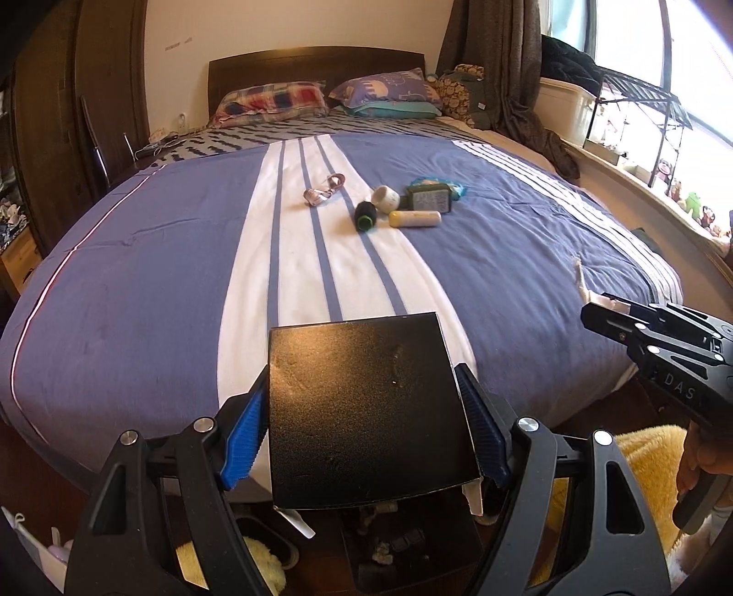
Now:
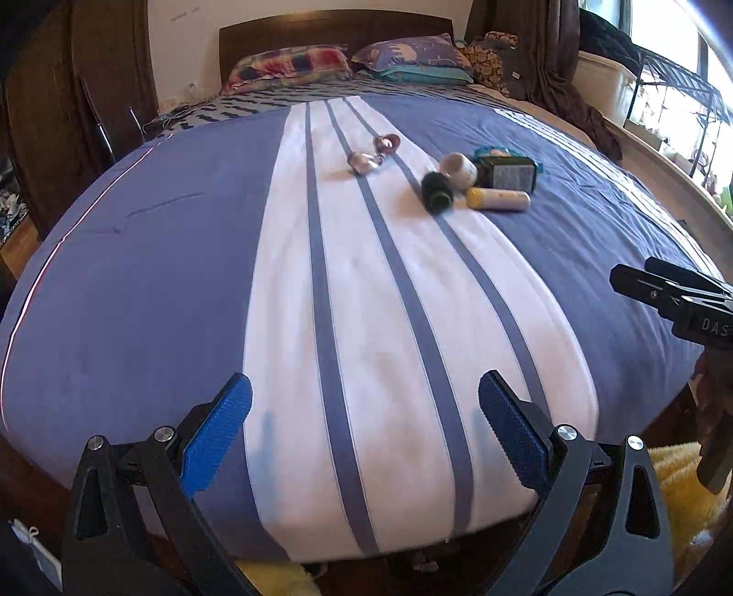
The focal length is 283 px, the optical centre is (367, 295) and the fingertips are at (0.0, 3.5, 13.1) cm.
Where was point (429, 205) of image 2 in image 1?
[357, 225]
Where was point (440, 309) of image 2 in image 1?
[348, 291]
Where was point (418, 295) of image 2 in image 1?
[335, 286]
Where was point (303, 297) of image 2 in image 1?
[260, 293]
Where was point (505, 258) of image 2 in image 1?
[405, 260]
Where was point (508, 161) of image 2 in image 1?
[426, 188]
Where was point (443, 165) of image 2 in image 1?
[373, 195]
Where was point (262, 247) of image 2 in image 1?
[238, 257]
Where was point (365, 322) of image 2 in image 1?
[299, 306]
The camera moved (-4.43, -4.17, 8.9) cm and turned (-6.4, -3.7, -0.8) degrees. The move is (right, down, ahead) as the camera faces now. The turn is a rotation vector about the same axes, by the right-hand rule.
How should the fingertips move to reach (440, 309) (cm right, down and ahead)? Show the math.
In image 1: (348, 291)
Lens distortion: small
Without the rotation = (348, 291) rotated by (6.4, 3.7, 0.8) degrees = (367, 259)
Disparity in x = 367 - 440 = -73 px
Pixels from centre = 367 - 367 = 0 px
Depth = (focal length * move right - pixels from centre * move ahead) / disparity = (283 * (-4.43) - 0 * 8.9) / (-73) = (-1253.69 - 0) / (-73) = -1253.69 / (-73) = 17.2 cm
Right of the camera = (x - centre x) * depth / focal length = (440 - 367) * 17.2 / 283 = 4.4 cm
Down from the camera = (y - centre y) * depth / focal length = (309 - 295) * 17.2 / 283 = 0.9 cm
Offset = (right, down, depth) - fingertips = (4.4, 0.9, 17.2) - (0.0, 3.5, 13.1) = (4.4, -2.6, 4.1) cm
Between the fingers? no
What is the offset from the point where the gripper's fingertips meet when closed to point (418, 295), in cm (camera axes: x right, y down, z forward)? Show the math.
In image 1: (335, 286)
Lens distortion: small
Without the rotation = (335, 286) rotated by (6.4, 3.7, 0.8) degrees = (354, 254)
Disparity in x = 354 - 418 = -64 px
Pixels from centre = 354 - 367 = -13 px
Depth = (focal length * move right - pixels from centre * move ahead) / disparity = (283 * (-4.43) - (-13) * 8.9) / (-64) = (-1253.69 - (-115.7)) / (-64) = -1137.99 / (-64) = 17.8 cm
Right of the camera = (x - centre x) * depth / focal length = (418 - 367) * 17.8 / 283 = 3.2 cm
Down from the camera = (y - centre y) * depth / focal length = (295 - 295) * 17.8 / 283 = 0.0 cm
Offset = (right, down, depth) - fingertips = (3.2, 0.0, 17.8) - (0.0, 3.5, 13.1) = (3.2, -3.5, 4.7) cm
Between the fingers? no
